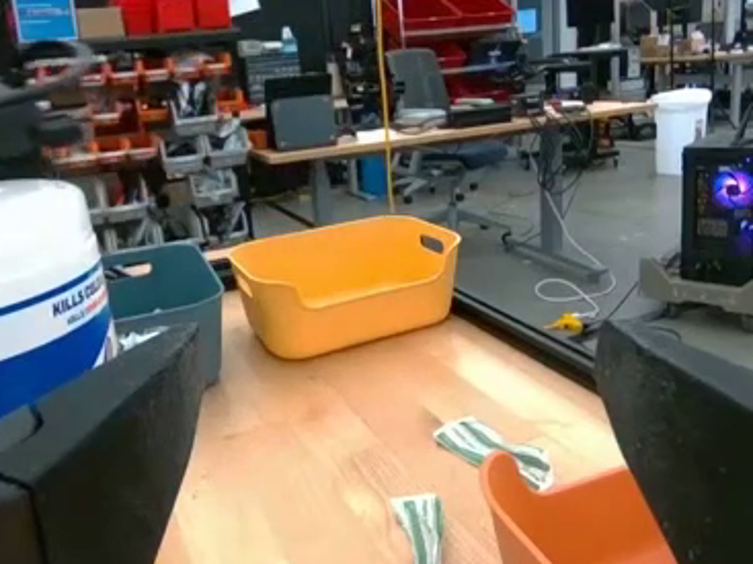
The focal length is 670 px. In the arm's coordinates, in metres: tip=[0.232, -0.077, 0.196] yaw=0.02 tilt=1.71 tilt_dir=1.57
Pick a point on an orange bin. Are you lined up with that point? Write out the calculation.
Orange bin: pixel (583, 548)
Going straight down, the gripper lands: below the picture
Gap right in the picture ≈ 0.088 m
Gap up in the picture ≈ 0.166 m
Picture right, in the arm's axes = (cos(yaw), sin(yaw)) = (cos(0.02), sin(0.02)) = (1.000, 0.020)
Picture up, in the arm's axes = (-sin(yaw), cos(yaw)) = (-0.020, 1.000)
Move = gap right × picture right + gap up × picture up = 0.088 × (1.000, 0.020) + 0.166 × (-0.020, 1.000) = (0.085, 0.168) m
Target = tip + move = (0.232, -0.077) + (0.085, 0.168) = (0.317, 0.091) m
Length of the move = √(0.085² + 0.168²) = 0.188 m
Lined up (within 0.02 m)? 0.188 ≥ 0.02, so no
